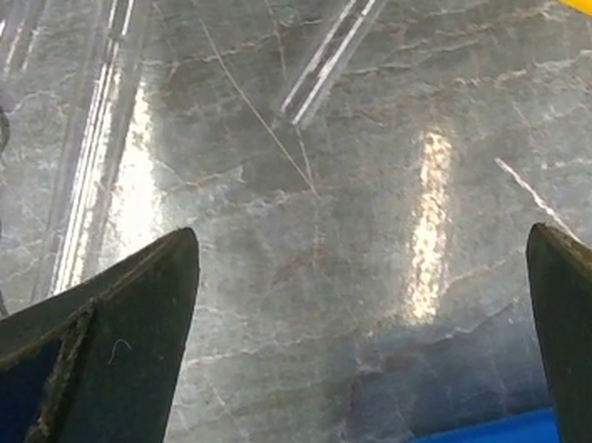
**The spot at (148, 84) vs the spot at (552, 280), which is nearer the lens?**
spot at (552, 280)

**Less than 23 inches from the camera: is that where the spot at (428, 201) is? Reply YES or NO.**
YES.

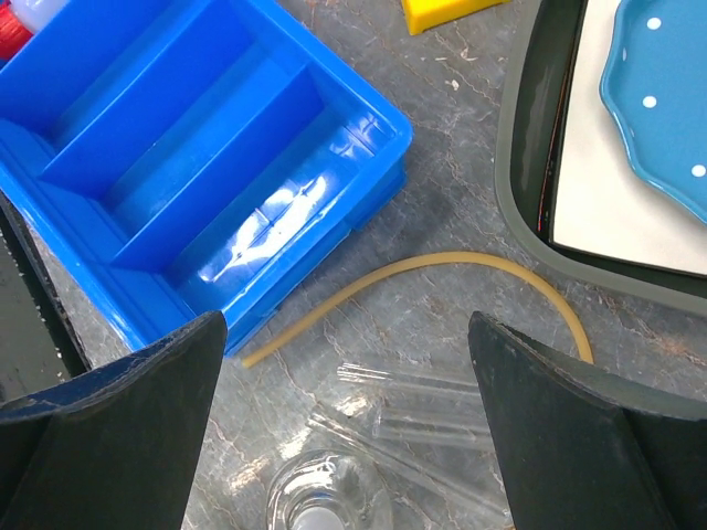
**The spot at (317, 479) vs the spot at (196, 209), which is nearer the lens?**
spot at (317, 479)

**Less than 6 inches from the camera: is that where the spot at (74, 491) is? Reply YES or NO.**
YES.

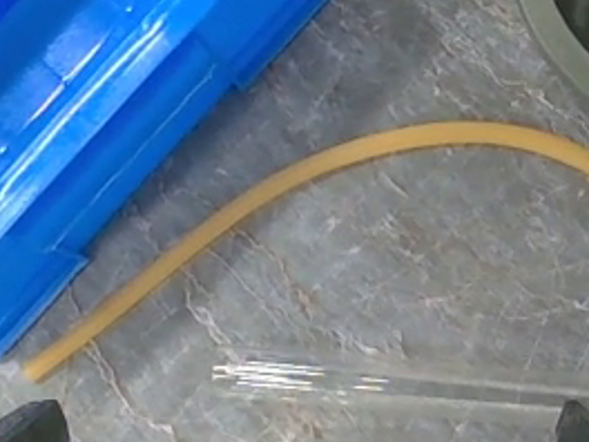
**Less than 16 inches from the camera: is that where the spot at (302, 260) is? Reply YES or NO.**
YES.

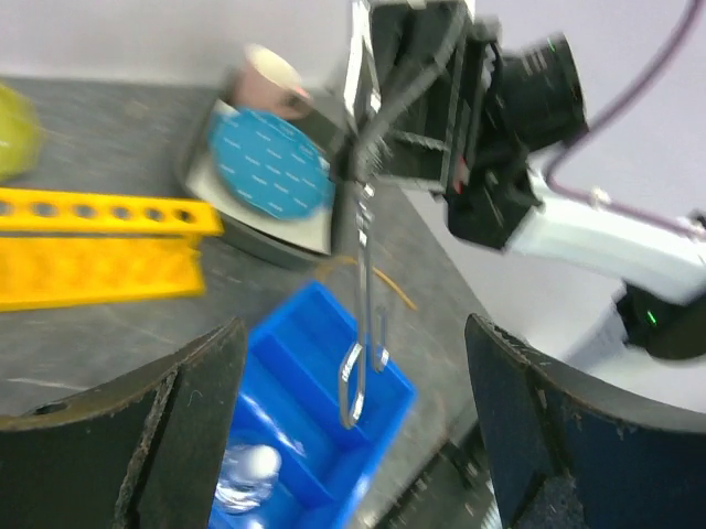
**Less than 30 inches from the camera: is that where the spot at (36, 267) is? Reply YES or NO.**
YES.

